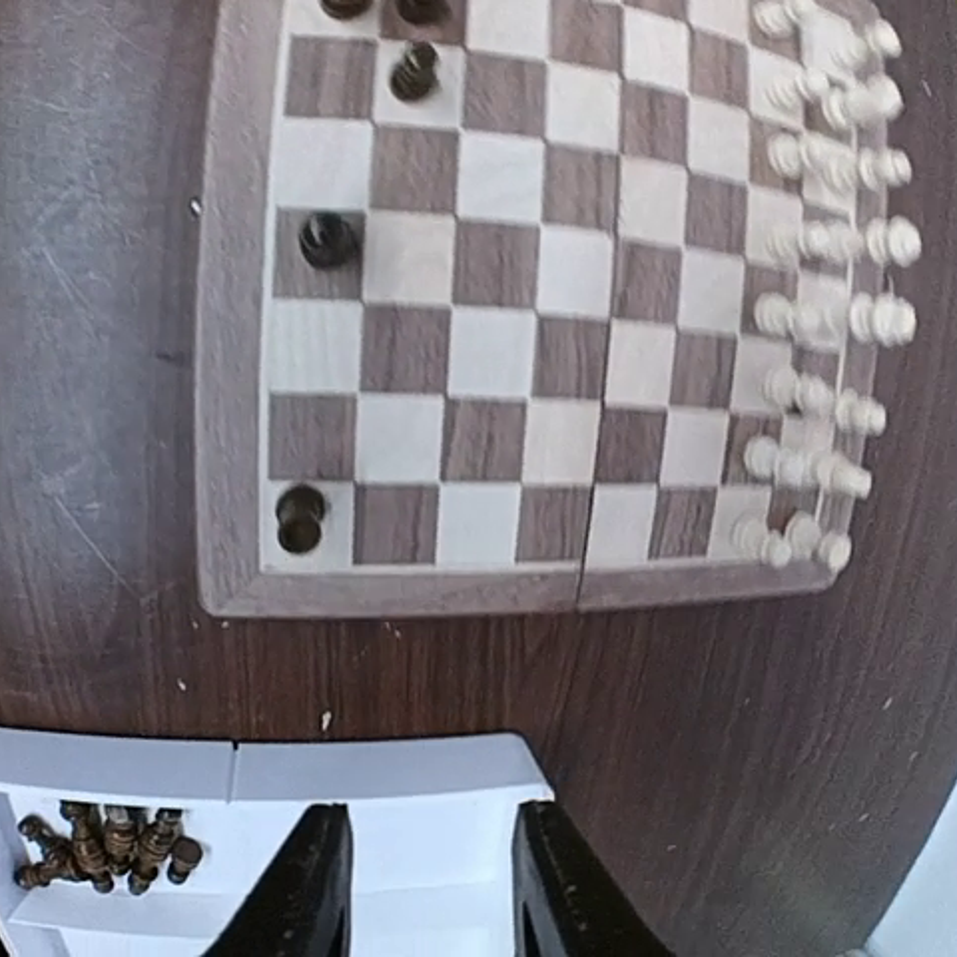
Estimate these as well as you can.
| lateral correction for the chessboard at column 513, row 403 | right |
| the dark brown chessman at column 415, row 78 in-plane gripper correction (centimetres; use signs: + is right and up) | -0.5, 12.6 |
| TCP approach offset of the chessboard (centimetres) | 16.2 |
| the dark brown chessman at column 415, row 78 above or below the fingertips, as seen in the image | above |
